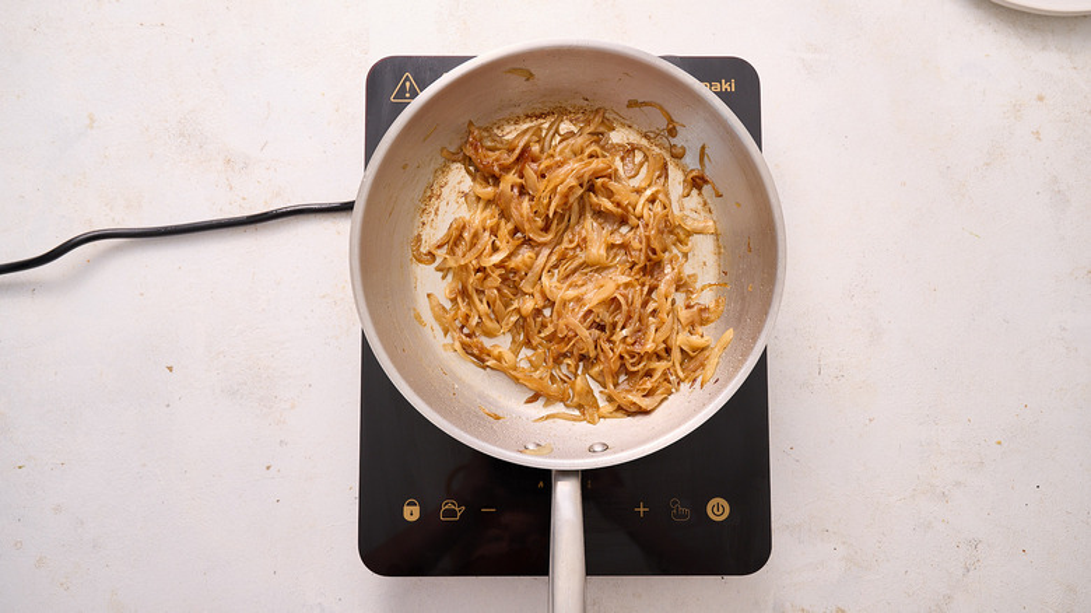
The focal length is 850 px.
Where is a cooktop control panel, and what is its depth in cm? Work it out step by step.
Location: (514, 501)
Endpoints: (367, 81), (639, 573)
Span in pixels = √((639 − 367)² + (573 − 81)²) = 562 px
Physical span ≈ 38.0 cm
Distance from the camera = focal length × physical span / span in pixels = 850 × 38.0 / 562 = 57.5 cm
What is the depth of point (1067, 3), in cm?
62.3
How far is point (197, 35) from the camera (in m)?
0.632
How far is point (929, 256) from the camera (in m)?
0.627
